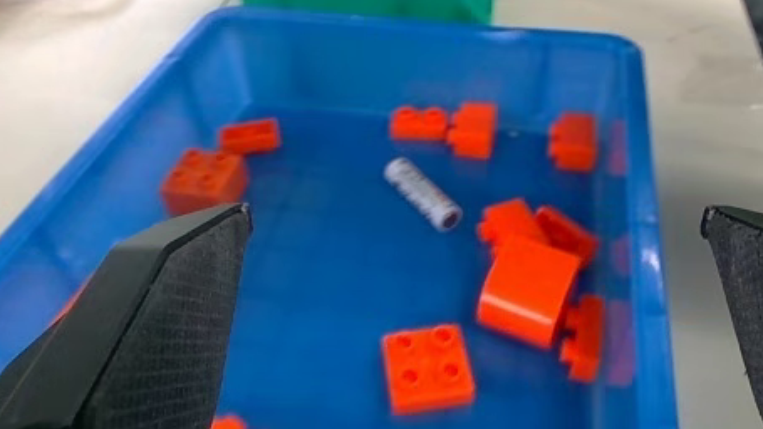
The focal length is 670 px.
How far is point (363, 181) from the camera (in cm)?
33.0
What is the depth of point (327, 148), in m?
0.350
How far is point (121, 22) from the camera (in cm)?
49.7
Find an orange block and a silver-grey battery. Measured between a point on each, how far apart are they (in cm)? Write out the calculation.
Orange block: at (426, 362), depth: about 24.0 cm
Silver-grey battery: at (404, 175), depth: about 31.6 cm
Difference across the image: about 7.0 cm
Depth difference = 31.6 - 24.0 = 7.6 cm
Total distance = sqrt(difference across the image^2 + depth difference^2) = sqrt(7.0^2 + 7.6^2) = 10.3 cm
